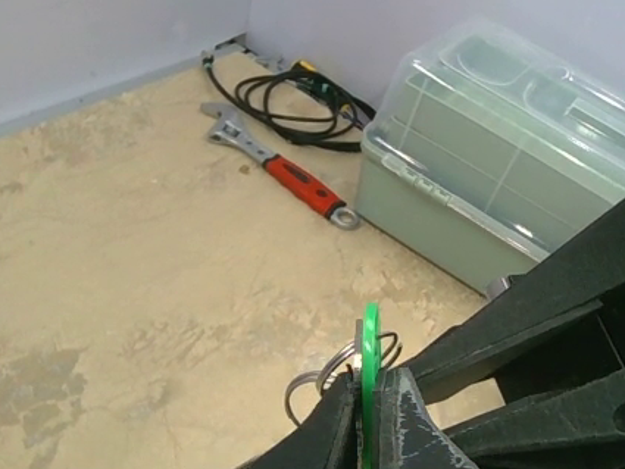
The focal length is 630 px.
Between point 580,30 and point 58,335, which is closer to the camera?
point 58,335

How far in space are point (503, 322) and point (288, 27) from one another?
2.884 ft

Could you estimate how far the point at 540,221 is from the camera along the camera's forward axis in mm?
600

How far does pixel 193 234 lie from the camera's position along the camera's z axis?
0.69m

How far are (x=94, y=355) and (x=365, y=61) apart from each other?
555mm

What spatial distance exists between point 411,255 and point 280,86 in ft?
1.12

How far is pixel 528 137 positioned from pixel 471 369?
457 millimetres

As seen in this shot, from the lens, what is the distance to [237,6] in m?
0.97

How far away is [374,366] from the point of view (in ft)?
0.44

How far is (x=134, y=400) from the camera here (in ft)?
1.77

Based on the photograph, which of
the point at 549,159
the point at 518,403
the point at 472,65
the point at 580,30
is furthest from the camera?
the point at 580,30

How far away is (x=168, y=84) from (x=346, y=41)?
25.0 centimetres

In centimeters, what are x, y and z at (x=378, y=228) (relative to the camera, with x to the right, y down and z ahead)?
(8.1, -0.7, 75.1)

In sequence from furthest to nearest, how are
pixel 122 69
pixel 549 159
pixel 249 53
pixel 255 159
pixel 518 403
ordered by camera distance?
pixel 249 53, pixel 122 69, pixel 255 159, pixel 549 159, pixel 518 403

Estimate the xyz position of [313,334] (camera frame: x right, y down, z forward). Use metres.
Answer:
(0.004, 0.098, 0.624)

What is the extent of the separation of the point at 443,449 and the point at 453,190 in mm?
570

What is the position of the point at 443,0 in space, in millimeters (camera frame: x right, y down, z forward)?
(165, -292, 790)

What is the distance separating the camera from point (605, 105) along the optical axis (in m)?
0.64

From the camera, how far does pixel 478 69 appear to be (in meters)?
0.62

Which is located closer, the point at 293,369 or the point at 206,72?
the point at 293,369

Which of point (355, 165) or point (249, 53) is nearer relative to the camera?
point (355, 165)

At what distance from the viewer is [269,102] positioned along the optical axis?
0.89 meters

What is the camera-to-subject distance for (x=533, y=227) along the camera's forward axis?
0.61 metres
